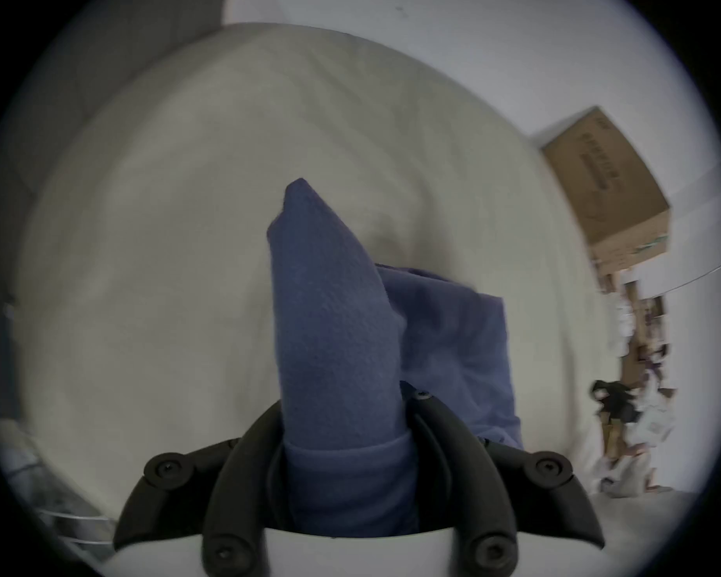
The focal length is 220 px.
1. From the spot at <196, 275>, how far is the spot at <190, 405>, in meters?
0.094m
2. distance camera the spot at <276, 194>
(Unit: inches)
6.7in
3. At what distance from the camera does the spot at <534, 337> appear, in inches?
8.8in
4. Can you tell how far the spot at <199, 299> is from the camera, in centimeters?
13.2cm
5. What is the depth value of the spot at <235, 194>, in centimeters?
15.8cm
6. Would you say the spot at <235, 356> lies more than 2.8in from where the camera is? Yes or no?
yes
